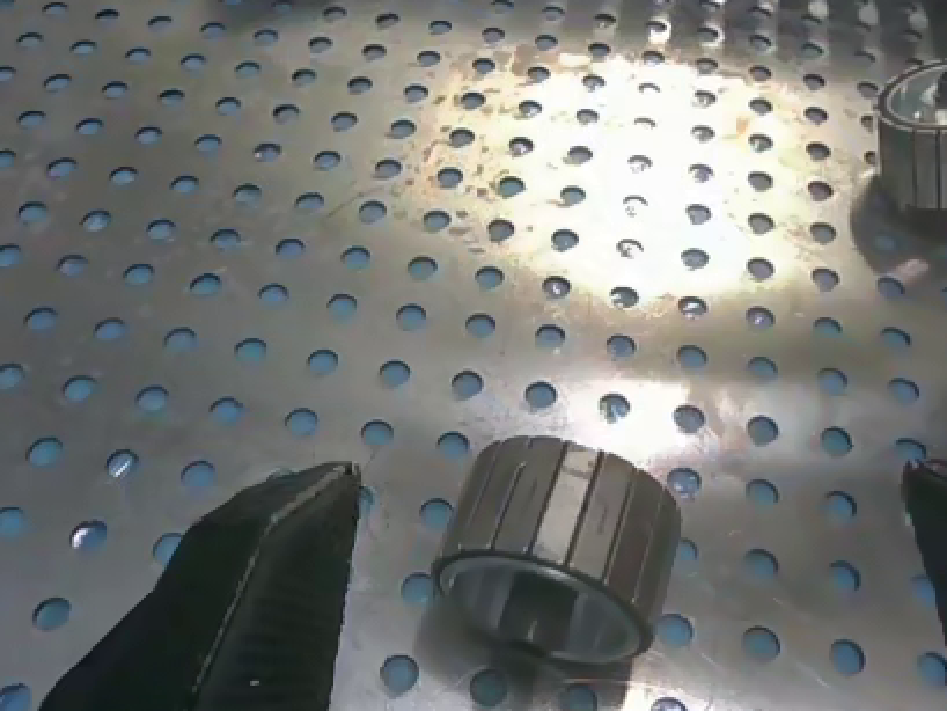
Query: Does the metal roller located at 554,559 fit in 0.08 metres of space side to side?
a. No
b. Yes
Result: b.
